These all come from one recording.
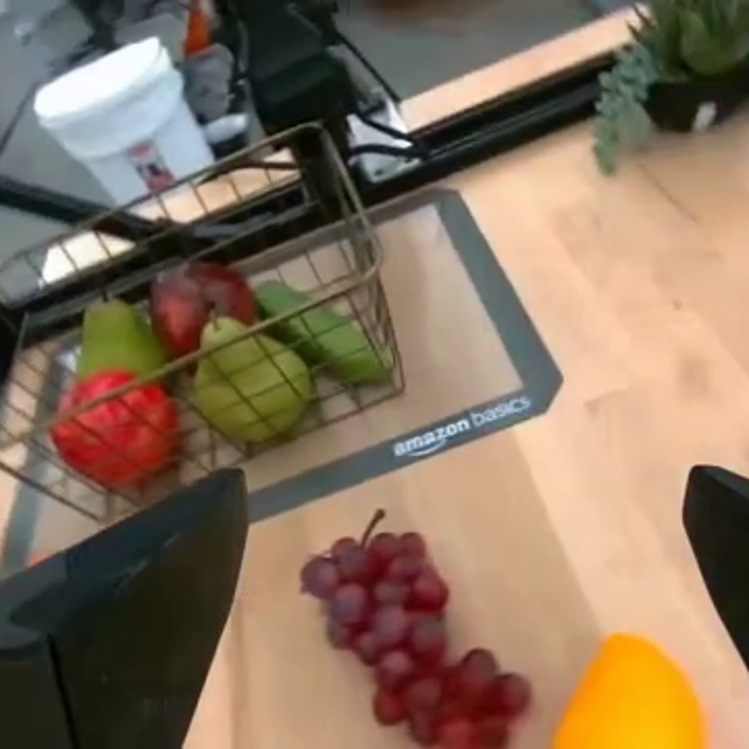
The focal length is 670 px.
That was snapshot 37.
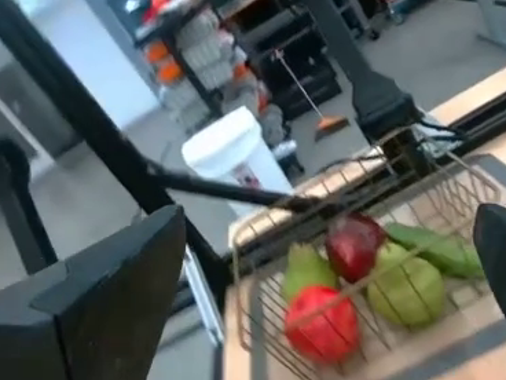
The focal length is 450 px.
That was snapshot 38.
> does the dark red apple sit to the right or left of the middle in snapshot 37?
left
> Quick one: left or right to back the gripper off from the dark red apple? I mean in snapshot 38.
left
